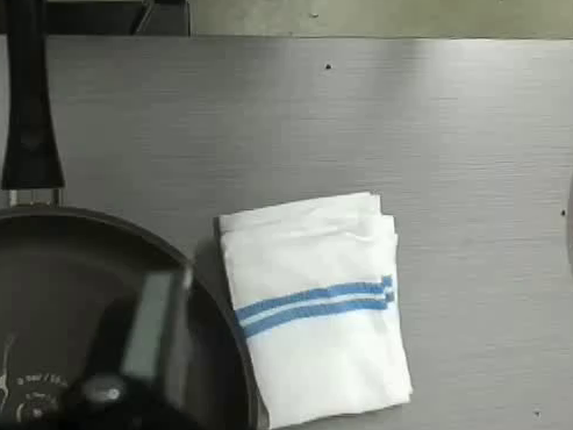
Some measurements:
Q: What is the range offset of pixel column 479, row 78 behind pixel column 38, row 151 (cm)? Reply in plain English.
A: About 18.5cm further away.
Q: I need the actual distance from the neatly folded towel at column 319, row 359 to the grey counter at column 485, row 137, not the on-screen one. [cm] Reply in plain English.
A: Just about 24.1cm.
Q: what is distance of pixel column 343, row 156 to the camera
[cm] Reply in plain English.
A: It's 70.5cm away.
Q: quick q: the neatly folded towel at column 319, row 359 under 30cm from the cam? (yes/no)
A: no
Q: Could you check if the grey counter at column 485, row 137 is closer to the camera than 200cm? (yes/no)
A: yes
